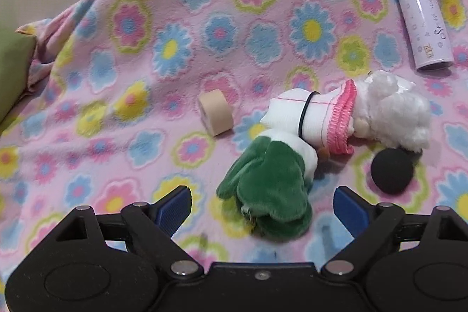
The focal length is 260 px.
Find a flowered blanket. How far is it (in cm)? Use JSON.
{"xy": [225, 14], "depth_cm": 31.7}
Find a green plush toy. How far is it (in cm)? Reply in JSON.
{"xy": [271, 184], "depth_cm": 16.9}
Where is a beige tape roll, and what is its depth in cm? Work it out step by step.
Pixel: (215, 111)
Edge pixels: (211, 91), (222, 133)
Size in the image = sqrt((222 - 211)^2 + (133 - 91)^2) = 43 px
Physical size ≈ 4.8 cm
Depth = focal length * physical size / size in the image = 260 * 4.8 / 43 = 29.0 cm
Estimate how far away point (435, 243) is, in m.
0.061
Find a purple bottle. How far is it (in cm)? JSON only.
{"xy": [420, 14], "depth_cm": 30.1}
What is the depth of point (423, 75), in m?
0.323
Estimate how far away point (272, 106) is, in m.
0.230
